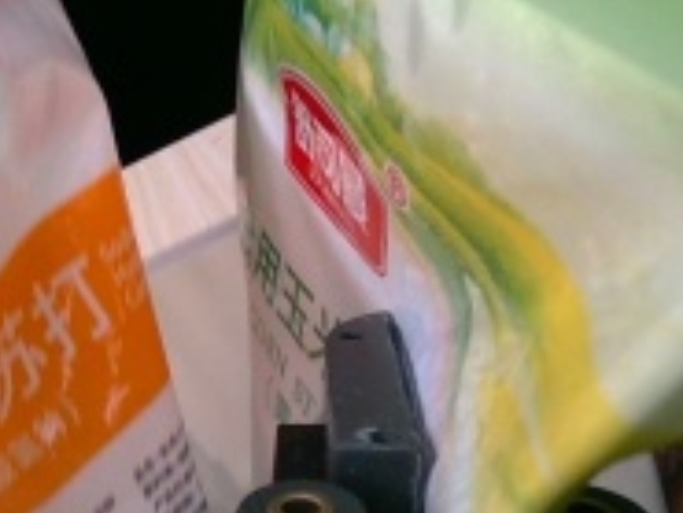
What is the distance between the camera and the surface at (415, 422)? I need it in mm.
85

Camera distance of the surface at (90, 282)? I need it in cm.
12.9

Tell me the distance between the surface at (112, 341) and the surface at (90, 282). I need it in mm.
11

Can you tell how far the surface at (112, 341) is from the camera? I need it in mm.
131

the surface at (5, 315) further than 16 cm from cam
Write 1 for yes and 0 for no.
0

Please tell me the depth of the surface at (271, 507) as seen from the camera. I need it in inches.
2.7

